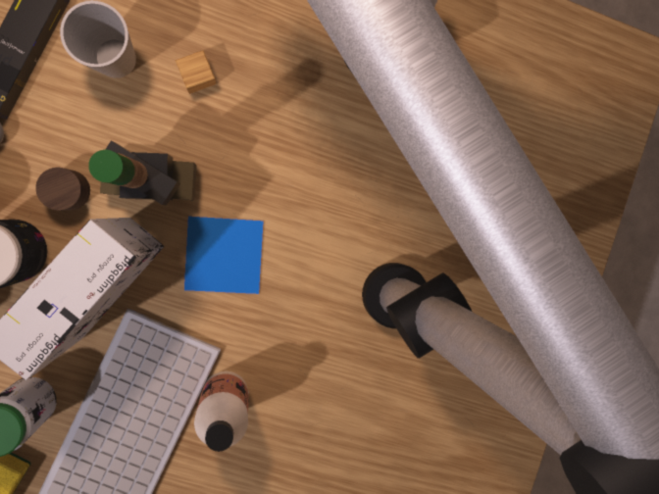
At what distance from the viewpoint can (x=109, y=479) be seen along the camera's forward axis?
0.820 m

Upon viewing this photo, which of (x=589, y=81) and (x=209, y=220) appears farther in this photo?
(x=589, y=81)

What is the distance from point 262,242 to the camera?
2.770ft

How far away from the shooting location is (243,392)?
0.792m

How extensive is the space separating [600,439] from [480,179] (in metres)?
0.137

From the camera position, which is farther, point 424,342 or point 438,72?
point 424,342

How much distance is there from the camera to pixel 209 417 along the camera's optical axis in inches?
27.91

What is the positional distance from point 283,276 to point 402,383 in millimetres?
223

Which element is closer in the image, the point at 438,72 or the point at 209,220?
the point at 438,72

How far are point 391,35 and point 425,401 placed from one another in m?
0.679

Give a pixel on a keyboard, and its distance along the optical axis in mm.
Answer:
[132, 411], 819 mm

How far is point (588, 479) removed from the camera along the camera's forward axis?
0.305 metres

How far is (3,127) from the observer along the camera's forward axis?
2.615 ft

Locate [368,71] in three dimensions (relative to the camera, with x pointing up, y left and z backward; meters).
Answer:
(0.084, -0.018, -0.302)

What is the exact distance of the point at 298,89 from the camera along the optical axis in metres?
0.839

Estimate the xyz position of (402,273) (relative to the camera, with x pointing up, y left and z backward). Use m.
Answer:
(-0.036, -0.096, -0.834)

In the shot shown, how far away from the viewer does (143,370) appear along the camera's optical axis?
0.818m

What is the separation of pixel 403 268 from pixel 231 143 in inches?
10.96
